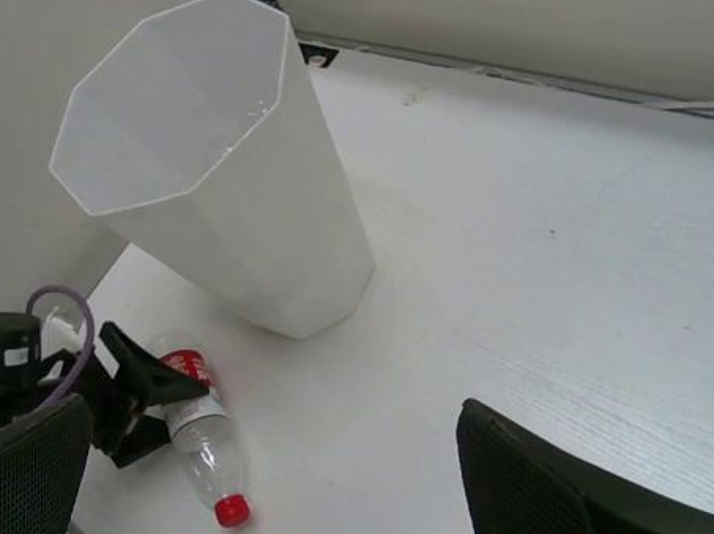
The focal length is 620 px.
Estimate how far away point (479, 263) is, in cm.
62.9
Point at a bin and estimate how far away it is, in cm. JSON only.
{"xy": [265, 254], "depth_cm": 51.5}
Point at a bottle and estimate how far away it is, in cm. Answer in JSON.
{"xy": [197, 427], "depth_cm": 61.7}
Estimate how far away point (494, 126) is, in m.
0.694
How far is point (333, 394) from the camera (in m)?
0.633
